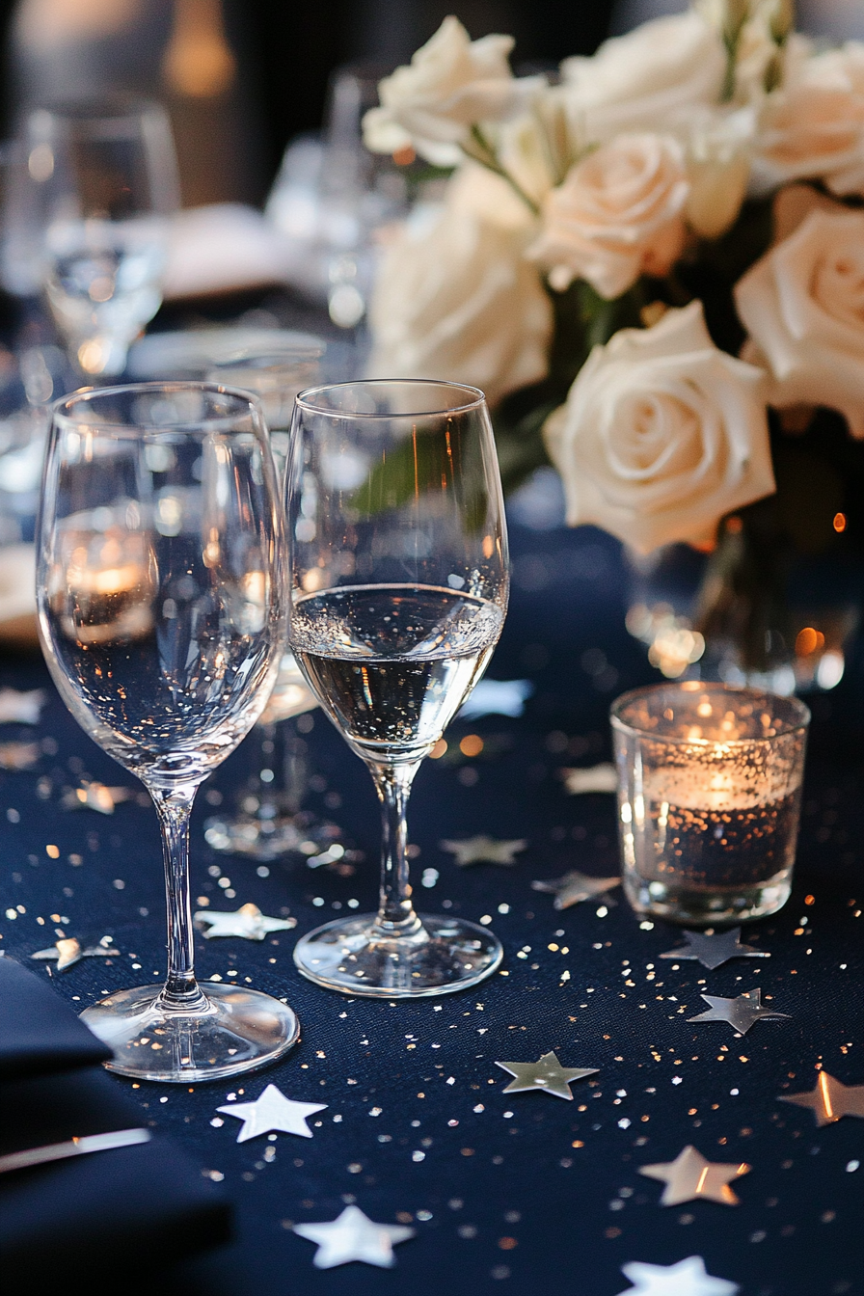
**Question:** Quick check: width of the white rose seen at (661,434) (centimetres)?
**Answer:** The span of the white rose seen at (661,434) from edge to edge is 8.7 centimetres.

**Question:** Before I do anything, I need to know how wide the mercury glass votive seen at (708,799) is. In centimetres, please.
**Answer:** To grasp the mercury glass votive seen at (708,799), the gripper must open about 5.7 centimetres.

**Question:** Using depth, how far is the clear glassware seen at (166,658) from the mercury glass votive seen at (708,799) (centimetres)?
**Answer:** The estimated distance from the mercury glass votive seen at (708,799) to the clear glassware seen at (166,658) is 19.2 centimetres.

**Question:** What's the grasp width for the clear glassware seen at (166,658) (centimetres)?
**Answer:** The clear glassware seen at (166,658) is roughly 6.3 centimetres across.

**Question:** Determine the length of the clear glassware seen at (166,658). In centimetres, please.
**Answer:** The length of the clear glassware seen at (166,658) is about 18.9 centimetres.

